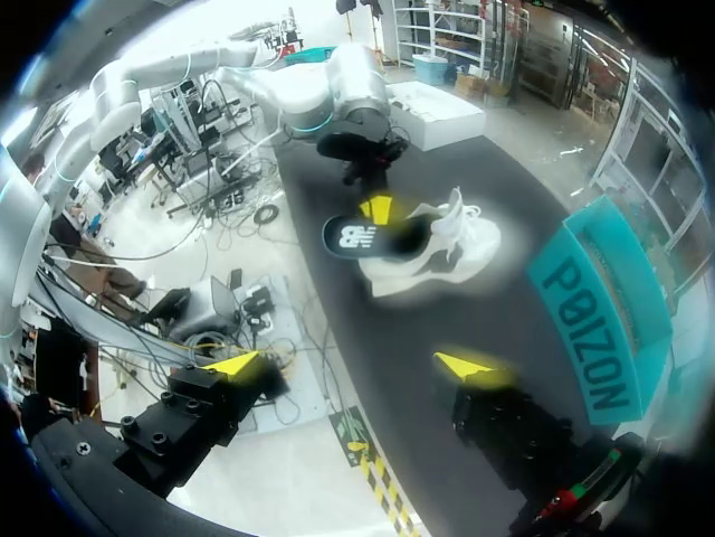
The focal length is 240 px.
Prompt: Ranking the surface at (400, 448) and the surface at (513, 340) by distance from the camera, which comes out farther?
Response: the surface at (513, 340)

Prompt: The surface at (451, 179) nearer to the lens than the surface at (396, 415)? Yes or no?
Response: no

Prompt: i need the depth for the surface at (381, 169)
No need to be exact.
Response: around 32 cm

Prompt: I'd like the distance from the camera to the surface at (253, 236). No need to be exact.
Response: around 155 cm

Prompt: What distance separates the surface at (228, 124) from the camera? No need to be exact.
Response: around 245 cm

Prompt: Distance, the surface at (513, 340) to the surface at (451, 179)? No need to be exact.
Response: around 41 cm

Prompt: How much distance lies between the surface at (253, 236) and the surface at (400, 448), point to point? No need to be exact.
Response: around 156 cm

